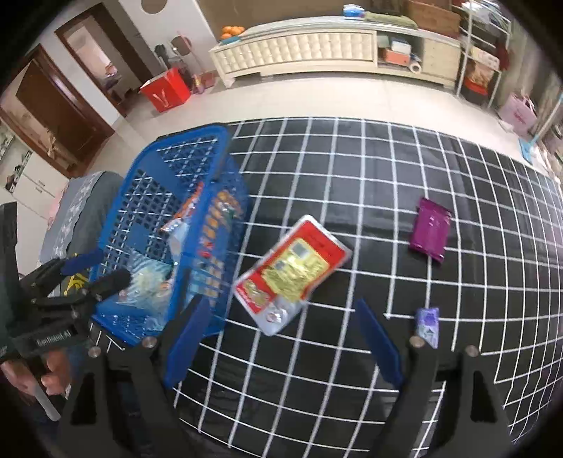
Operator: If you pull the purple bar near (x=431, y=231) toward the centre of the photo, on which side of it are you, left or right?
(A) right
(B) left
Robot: (B)
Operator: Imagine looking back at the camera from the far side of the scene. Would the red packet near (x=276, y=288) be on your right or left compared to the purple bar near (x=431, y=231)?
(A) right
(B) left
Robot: (A)
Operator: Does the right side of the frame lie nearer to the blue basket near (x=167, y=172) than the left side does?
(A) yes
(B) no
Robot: (B)
